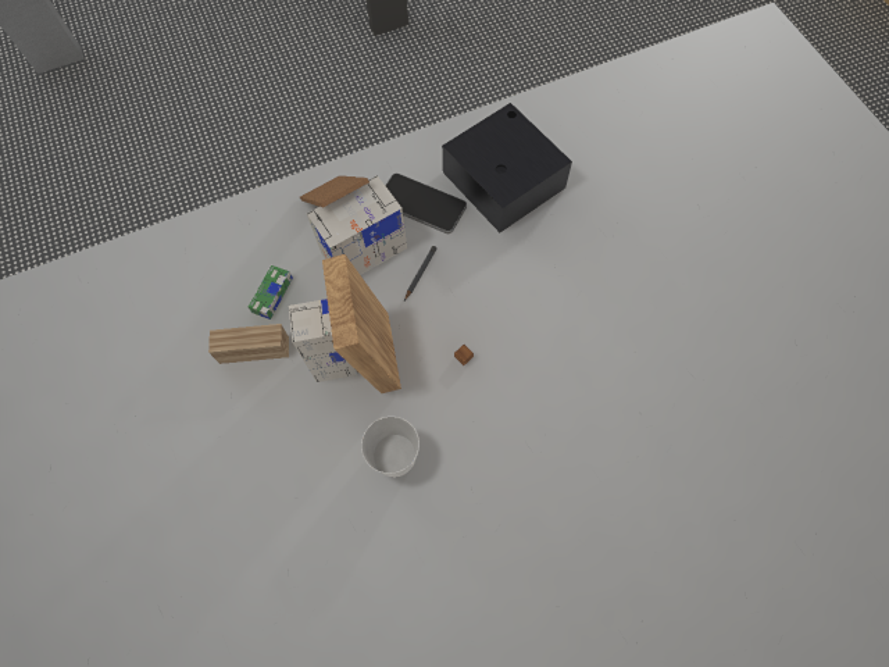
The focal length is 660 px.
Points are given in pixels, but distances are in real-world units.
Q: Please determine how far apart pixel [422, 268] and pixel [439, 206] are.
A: 12.4cm
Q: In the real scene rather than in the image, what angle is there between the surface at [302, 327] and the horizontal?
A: 0°
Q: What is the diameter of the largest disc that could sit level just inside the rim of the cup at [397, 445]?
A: 7.7cm
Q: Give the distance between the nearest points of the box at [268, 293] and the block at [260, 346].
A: 3.1cm
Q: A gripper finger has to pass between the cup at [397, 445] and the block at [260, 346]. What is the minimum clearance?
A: 19.3cm
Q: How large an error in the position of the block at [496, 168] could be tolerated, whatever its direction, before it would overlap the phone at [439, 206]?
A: 0.9cm
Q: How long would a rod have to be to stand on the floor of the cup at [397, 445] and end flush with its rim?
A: 6.6cm
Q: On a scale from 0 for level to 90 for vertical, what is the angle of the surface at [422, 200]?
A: 0°
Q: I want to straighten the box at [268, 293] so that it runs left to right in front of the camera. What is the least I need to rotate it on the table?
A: 69°
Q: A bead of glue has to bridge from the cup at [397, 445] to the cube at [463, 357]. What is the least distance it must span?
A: 13.8cm
